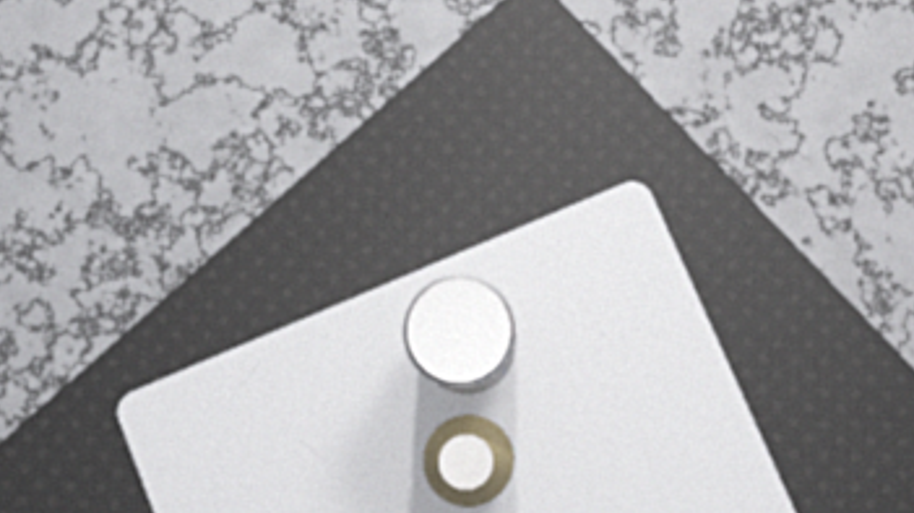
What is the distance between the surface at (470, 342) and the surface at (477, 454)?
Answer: 6.4 cm.
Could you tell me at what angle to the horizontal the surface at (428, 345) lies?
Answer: 1°.
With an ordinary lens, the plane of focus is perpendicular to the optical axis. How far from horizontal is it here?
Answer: 9°.
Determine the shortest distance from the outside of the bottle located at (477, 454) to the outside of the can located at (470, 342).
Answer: 1.5 cm.
